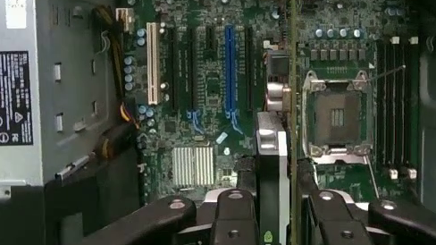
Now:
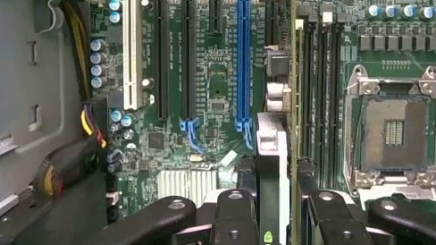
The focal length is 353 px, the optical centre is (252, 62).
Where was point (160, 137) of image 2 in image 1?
[173, 124]
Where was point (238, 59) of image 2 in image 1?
[226, 68]
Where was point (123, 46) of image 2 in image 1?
[147, 61]
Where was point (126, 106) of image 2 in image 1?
[150, 102]
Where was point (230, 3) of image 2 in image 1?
[220, 29]
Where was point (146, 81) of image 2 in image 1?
[163, 85]
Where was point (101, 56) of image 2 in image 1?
[131, 68]
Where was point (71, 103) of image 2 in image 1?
[112, 100]
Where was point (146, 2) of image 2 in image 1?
[162, 30]
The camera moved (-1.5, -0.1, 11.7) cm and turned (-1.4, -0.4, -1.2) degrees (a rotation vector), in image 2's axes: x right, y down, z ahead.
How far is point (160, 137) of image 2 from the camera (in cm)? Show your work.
Match in image 1: (173, 124)
Lens distortion: small
With the camera's turn undone = (173, 124) rotated by (1.4, 0.4, 1.2) degrees = (175, 113)
Disparity in y = 113 - 137 = -24 px
Pixels from centre = 113 - 62 = 51 px
Depth = (focal length × move down - pixels from centre × move ahead) / disparity = (353 × (-0.1) - 51 × 11.7) / (-24) = (-35.3 - 596.7) / (-24) = -632 / (-24) = 26.3 cm
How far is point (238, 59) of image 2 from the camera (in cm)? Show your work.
Match in image 1: (226, 68)
Lens distortion: small
With the camera's turn undone = (226, 68) rotated by (1.4, 0.4, 1.2) degrees = (228, 59)
Disparity in x = 228 - 238 = -10 px
Pixels from centre = 228 - 252 = -24 px
Depth = (focal length × move right - pixels from centre × move ahead) / disparity = (353 × (-1.5) - (-24) × 11.7) / (-10) = (-529.5 - (-280.8)) / (-10) = -248.7 / (-10) = 24.9 cm
